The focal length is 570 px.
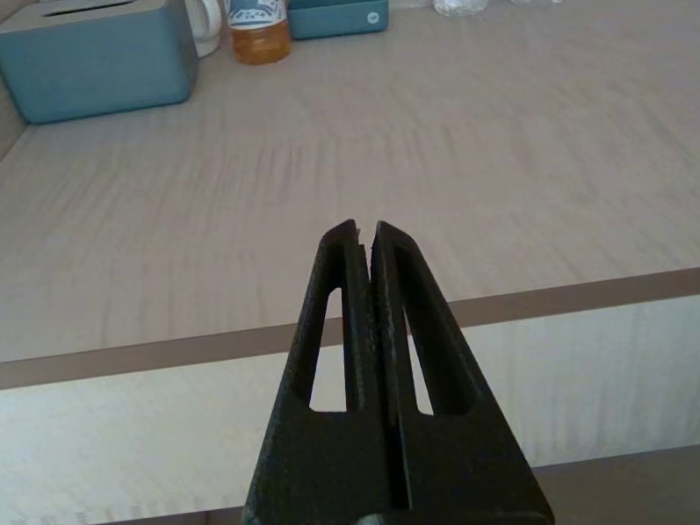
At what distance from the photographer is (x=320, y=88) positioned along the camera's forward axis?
19.96 inches

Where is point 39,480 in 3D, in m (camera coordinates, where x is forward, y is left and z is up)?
(0.308, 0.174, -0.123)

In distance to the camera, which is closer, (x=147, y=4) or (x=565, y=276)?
(x=565, y=276)

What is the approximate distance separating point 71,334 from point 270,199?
0.479 feet

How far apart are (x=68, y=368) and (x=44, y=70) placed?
316 millimetres

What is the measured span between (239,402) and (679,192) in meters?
0.270

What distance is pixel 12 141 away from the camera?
1.550 feet

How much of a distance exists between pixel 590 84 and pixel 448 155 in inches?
6.15

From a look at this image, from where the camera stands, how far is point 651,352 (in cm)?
29.6

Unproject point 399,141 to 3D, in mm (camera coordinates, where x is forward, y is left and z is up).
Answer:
(413, -35, 87)

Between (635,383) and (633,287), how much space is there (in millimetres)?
62

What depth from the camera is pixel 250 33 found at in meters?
0.553

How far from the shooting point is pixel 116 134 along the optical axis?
468 millimetres

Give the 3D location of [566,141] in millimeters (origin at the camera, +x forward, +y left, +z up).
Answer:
(391, -144, 81)

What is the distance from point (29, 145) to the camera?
46.8 cm

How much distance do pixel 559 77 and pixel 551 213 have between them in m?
0.204

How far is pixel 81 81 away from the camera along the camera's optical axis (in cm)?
47.6

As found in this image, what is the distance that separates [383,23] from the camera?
0.608 meters

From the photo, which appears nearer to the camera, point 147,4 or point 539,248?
point 539,248

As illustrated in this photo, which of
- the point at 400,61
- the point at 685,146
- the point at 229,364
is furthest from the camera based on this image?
the point at 400,61

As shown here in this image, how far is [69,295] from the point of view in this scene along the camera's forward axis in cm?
30.6

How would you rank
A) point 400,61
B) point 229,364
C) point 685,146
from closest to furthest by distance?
point 229,364 < point 685,146 < point 400,61
